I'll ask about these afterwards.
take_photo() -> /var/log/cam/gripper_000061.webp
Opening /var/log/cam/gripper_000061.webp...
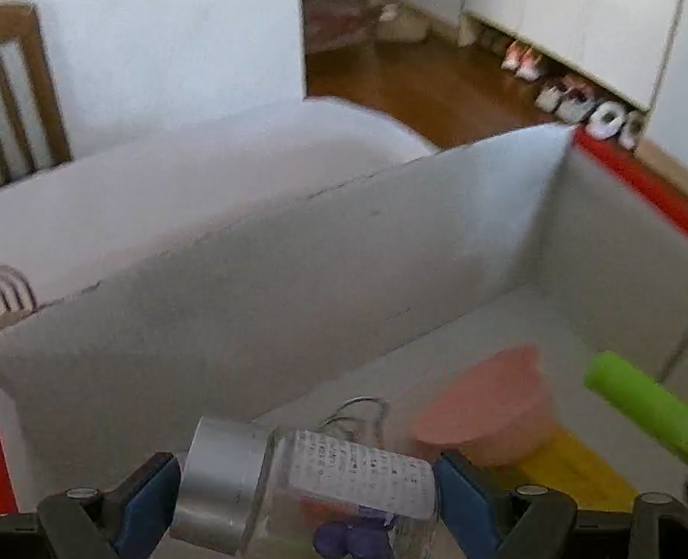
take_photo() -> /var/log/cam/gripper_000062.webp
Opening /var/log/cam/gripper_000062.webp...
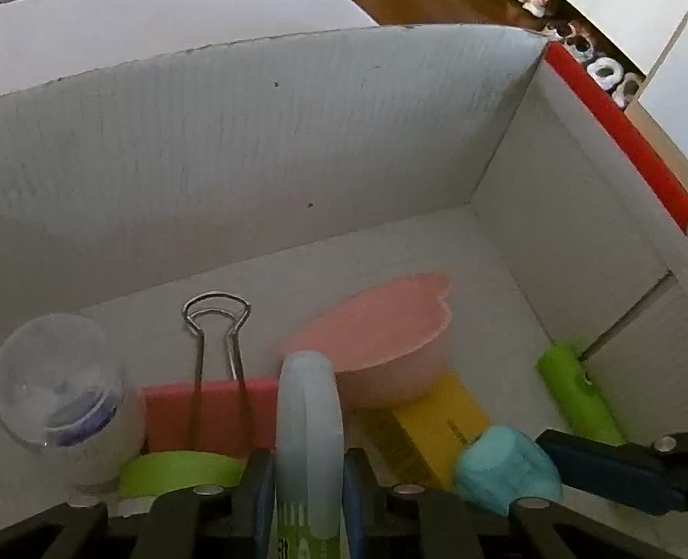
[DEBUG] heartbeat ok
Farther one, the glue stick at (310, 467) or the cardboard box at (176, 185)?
The cardboard box sits farther back.
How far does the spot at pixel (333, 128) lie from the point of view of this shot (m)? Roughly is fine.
It's 0.20 meters away.
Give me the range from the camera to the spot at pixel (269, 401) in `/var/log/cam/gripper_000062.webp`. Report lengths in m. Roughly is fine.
Roughly 0.18 meters from the viewpoint.
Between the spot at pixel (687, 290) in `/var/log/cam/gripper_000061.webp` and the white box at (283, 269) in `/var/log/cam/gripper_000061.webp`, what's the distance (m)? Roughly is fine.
The distance is about 0.17 meters.
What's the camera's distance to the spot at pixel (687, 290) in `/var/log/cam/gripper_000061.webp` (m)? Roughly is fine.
Its depth is about 0.22 meters.
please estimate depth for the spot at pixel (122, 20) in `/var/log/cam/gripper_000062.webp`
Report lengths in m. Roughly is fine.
It's about 0.32 meters away.
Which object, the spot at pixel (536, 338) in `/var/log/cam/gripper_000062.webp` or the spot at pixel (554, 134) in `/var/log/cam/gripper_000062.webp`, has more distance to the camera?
The spot at pixel (536, 338) in `/var/log/cam/gripper_000062.webp` sits farther back.
